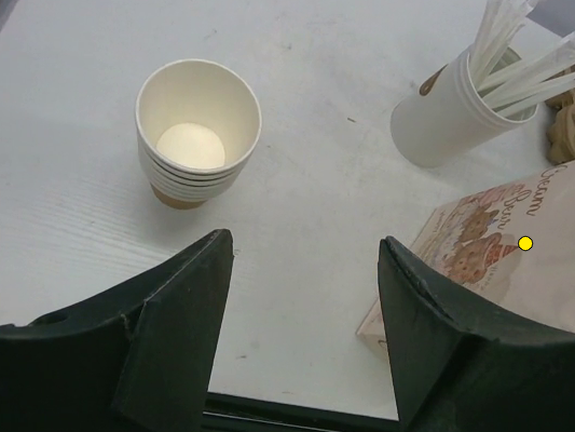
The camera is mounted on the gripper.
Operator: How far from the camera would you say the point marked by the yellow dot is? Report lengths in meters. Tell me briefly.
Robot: About 0.343 metres from the camera.
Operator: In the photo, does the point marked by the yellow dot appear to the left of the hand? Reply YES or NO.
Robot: NO.
